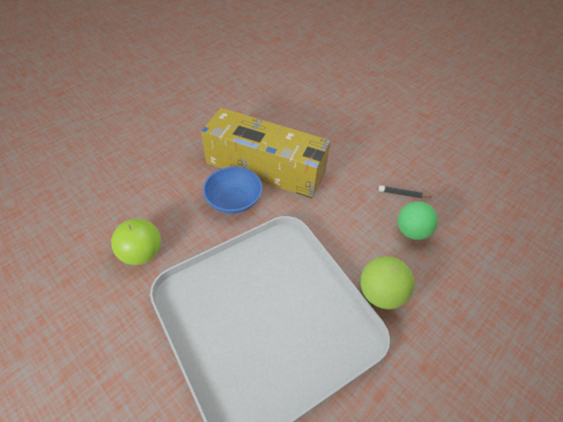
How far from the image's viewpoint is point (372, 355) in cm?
47.7

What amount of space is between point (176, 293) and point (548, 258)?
0.544m

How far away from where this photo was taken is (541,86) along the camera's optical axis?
2.789 ft

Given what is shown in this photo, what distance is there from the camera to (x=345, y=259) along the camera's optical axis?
56.3cm

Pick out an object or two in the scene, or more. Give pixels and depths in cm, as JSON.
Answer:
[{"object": "box", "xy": [266, 151], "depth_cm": 59.2}, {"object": "tray", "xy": [266, 324], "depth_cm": 49.7}, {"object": "bowl", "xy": [232, 189], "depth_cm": 63.4}, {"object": "ball", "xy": [417, 221], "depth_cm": 54.9}]

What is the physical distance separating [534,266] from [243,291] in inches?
16.77

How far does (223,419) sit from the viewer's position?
1.406ft

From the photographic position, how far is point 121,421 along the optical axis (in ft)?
1.401

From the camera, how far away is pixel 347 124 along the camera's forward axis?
751 mm

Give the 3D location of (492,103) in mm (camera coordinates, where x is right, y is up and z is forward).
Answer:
(441, 225, 807)

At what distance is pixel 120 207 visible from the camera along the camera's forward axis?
2.001 feet

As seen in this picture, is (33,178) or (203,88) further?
(203,88)

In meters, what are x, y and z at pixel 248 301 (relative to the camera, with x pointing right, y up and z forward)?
(-0.044, -0.122, 0.515)

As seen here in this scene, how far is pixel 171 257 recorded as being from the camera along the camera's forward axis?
557 mm

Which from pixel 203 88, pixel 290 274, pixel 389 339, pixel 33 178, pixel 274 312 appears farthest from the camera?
pixel 203 88

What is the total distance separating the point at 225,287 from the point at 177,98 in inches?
17.49

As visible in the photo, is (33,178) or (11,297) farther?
(33,178)

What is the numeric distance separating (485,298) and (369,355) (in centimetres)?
19.1
